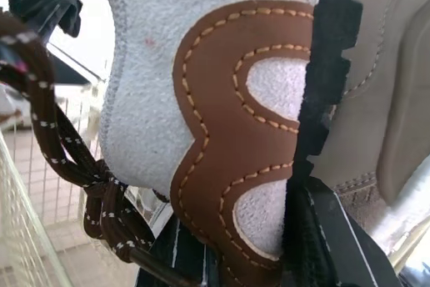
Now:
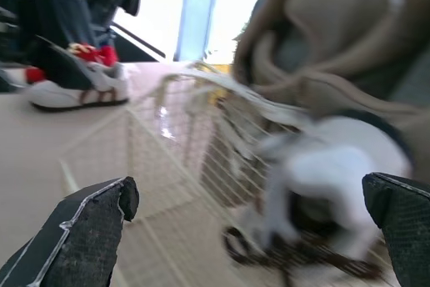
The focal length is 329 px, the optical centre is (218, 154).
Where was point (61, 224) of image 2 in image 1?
on the gripper
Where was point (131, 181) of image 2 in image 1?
on the gripper
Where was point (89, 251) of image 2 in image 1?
on the gripper
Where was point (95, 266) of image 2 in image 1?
on the gripper
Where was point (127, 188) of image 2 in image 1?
on the gripper
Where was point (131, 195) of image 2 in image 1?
on the gripper
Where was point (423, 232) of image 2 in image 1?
on the gripper
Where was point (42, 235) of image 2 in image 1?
on the gripper
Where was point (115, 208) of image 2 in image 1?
on the gripper
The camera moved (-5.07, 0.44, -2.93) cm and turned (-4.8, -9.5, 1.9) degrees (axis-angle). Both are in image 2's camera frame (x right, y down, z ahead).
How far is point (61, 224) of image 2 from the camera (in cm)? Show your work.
Match in image 1: it moves with the camera, so can't triangulate
Depth: about 6.8 cm
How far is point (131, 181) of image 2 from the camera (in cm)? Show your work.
Match in image 1: it moves with the camera, so can't triangulate
Depth: about 10.5 cm
